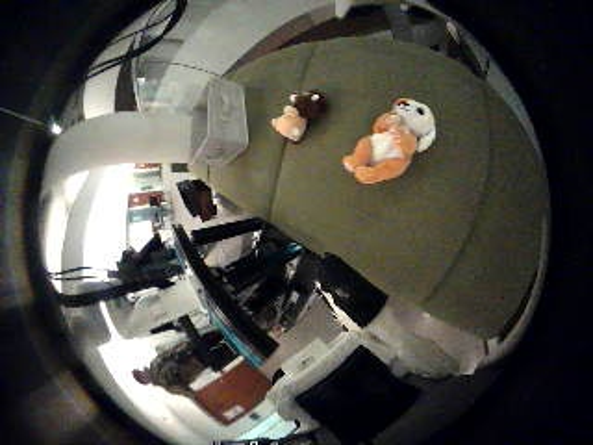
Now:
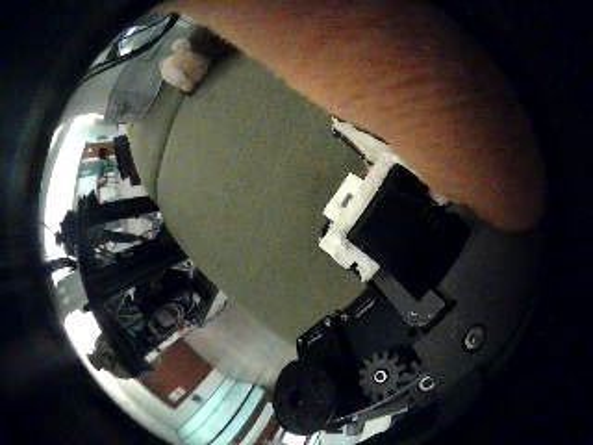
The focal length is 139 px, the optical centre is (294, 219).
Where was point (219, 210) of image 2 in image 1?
[344, 204]
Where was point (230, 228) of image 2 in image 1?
[353, 212]
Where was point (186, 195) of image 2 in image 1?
[314, 203]
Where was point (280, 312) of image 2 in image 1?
[387, 257]
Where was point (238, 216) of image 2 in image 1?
[357, 203]
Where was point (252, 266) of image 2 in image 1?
[368, 229]
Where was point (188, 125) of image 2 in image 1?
[305, 162]
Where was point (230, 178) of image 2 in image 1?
[350, 186]
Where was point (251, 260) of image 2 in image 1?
[367, 226]
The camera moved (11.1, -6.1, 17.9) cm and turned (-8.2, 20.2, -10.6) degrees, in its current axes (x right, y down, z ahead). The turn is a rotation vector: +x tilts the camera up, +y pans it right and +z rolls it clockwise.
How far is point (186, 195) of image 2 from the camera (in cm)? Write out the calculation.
Match in image 1: (314, 203)
Lens distortion: too large to triangulate
Depth by eye ≈ 19.0 cm
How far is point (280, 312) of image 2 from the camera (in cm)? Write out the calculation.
Match in image 1: (387, 257)
Lens distortion: too large to triangulate
Depth by eye ≈ 17.7 cm
